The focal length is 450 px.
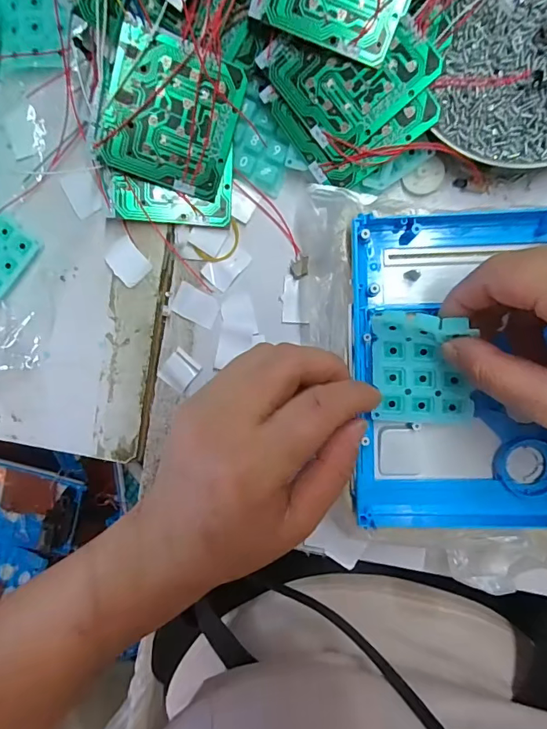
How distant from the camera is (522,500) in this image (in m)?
0.242

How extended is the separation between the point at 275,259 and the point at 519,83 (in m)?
0.161

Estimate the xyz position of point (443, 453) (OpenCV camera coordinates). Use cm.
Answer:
(9.5, 5.0, 25.1)

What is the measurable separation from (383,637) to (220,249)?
276 mm

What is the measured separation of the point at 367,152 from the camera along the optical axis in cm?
24.6

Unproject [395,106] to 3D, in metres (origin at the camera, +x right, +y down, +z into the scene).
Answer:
(0.065, -0.138, 0.239)

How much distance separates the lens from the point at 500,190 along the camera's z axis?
0.868ft

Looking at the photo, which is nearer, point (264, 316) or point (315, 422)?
point (315, 422)

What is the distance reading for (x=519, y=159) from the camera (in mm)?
247

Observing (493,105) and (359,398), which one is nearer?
(359,398)

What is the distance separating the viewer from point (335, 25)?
0.756ft

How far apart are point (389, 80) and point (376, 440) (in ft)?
0.632

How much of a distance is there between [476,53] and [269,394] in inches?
8.69

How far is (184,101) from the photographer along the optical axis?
244 mm

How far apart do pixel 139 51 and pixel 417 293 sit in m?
0.192

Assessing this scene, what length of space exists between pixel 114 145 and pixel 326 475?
0.678 feet

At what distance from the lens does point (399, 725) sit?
19.7cm

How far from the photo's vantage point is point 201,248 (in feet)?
0.910

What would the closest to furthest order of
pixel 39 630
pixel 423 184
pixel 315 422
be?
1. pixel 315 422
2. pixel 39 630
3. pixel 423 184

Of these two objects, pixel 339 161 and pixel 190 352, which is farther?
pixel 190 352

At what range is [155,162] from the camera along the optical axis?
25.3 centimetres

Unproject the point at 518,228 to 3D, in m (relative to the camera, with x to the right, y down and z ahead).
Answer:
(0.127, -0.071, 0.233)

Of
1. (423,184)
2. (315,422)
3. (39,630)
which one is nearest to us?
(315,422)
